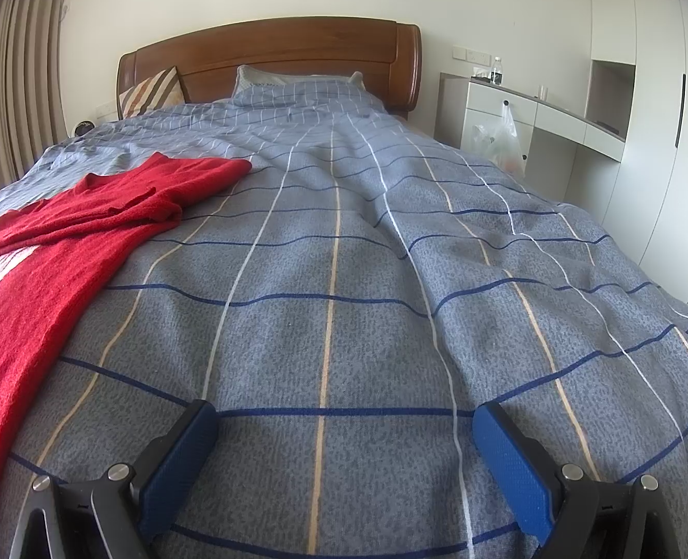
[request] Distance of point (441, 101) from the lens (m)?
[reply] 1.580 m
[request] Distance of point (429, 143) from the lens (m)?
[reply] 0.364 m
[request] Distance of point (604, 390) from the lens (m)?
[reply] 0.081 m
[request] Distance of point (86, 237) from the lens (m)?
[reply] 0.172 m
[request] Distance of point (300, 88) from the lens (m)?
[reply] 1.246 m
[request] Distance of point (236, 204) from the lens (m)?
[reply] 0.235 m
